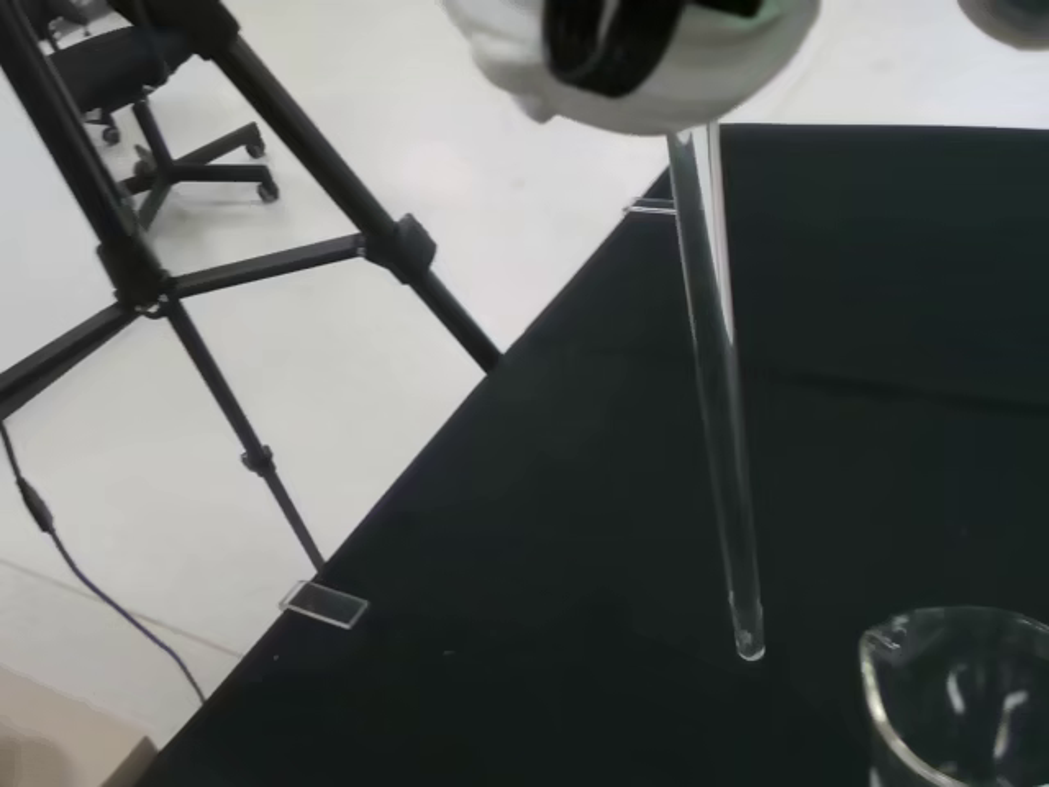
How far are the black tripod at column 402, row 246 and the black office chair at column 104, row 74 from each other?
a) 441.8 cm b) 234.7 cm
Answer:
b
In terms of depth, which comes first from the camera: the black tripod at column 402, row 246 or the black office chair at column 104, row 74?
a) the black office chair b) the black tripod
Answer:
b
